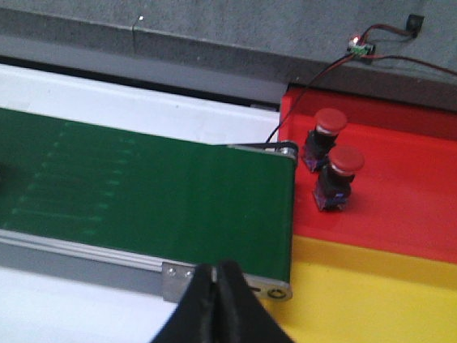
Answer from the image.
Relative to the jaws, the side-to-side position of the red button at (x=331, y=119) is thirteen centimetres to the right.
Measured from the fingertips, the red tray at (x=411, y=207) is forty-five centimetres away.
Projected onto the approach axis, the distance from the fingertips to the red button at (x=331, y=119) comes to thirty-seven centimetres.
